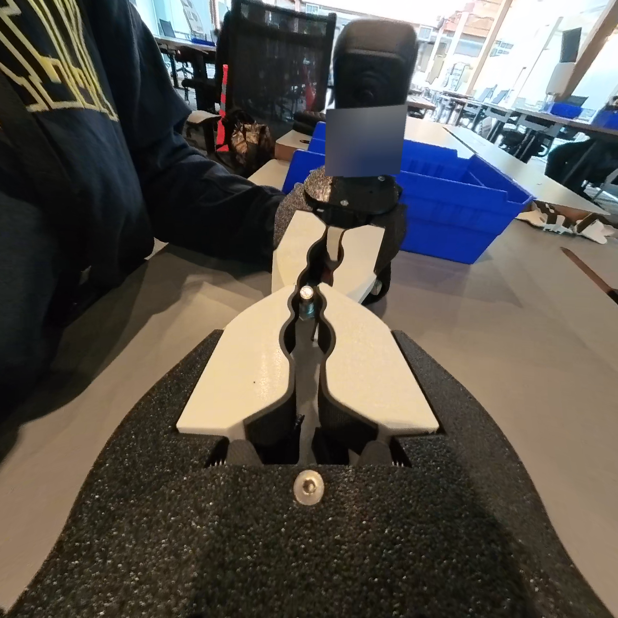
The spot at (200, 397) and the spot at (556, 178) differ in depth, and the closer of them is the spot at (200, 397).
The spot at (180, 387) and the spot at (118, 200) differ in depth, and the closer of them is the spot at (180, 387).
The spot at (122, 201) and the spot at (520, 73) differ in depth, and the closer of them is the spot at (122, 201).
In this image, the depth of the spot at (478, 47) is roughly 186.7 inches.
